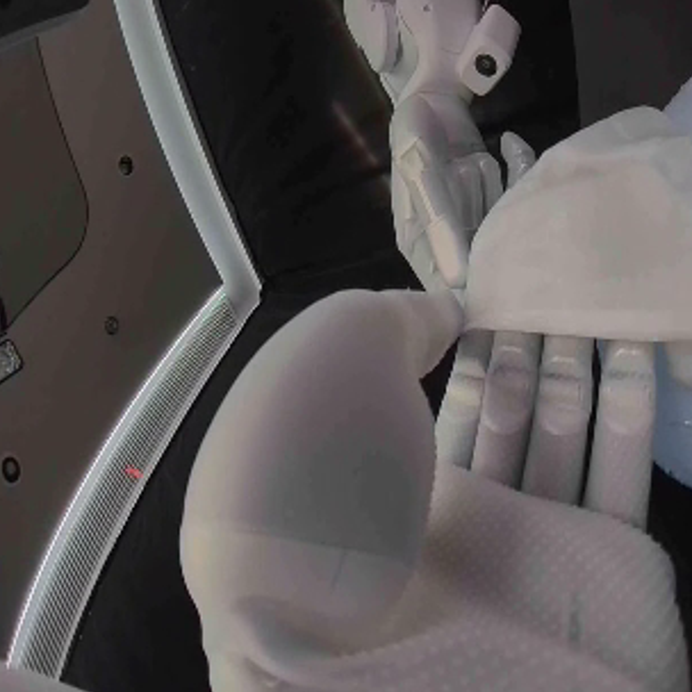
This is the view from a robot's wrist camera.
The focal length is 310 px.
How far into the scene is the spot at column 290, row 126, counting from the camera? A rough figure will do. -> Close to 45 inches.
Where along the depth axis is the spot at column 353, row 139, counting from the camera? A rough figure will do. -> About 42 inches from the camera.
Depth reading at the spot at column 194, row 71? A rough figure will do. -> 45 inches, roughly.
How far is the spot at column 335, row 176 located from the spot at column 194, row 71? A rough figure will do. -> 32 inches or so.
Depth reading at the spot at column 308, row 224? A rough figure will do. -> 55 inches from the camera.
